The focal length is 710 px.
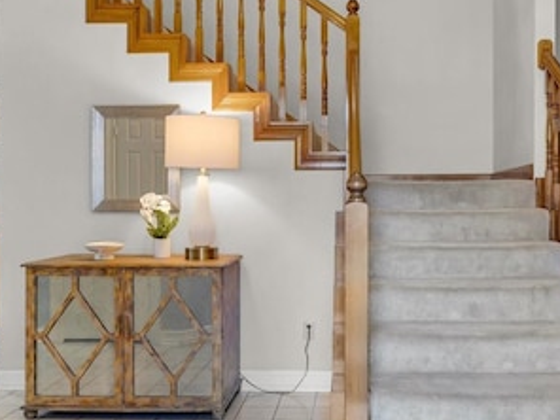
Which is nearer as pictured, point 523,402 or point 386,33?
point 523,402

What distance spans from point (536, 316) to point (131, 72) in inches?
109

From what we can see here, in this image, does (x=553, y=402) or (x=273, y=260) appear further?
(x=273, y=260)

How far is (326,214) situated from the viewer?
4.36 metres

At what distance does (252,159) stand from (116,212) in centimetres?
90

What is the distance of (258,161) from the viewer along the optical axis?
4.40 meters

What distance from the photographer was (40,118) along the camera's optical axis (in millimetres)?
4539

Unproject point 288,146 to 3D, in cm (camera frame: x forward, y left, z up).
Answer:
(438, -6, 39)

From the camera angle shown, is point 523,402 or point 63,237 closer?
point 523,402

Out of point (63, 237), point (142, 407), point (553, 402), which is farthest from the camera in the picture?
point (63, 237)

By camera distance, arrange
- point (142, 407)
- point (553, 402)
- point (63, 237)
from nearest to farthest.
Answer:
1. point (553, 402)
2. point (142, 407)
3. point (63, 237)

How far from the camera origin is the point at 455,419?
9.49ft

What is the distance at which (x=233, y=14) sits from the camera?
5.37m

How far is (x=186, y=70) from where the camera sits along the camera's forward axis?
4.43 meters

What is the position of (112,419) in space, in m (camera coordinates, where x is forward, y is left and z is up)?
(3.94, 0.89, -1.13)

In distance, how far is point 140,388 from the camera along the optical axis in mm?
3861

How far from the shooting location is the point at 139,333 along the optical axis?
12.7 ft

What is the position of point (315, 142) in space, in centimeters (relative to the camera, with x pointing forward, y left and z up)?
(461, -23, 43)

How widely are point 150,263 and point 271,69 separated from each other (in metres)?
2.10

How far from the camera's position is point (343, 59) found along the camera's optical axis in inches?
208

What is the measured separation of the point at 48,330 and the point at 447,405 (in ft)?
7.11

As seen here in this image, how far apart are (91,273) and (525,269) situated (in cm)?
228

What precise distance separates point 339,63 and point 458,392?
3.02 metres
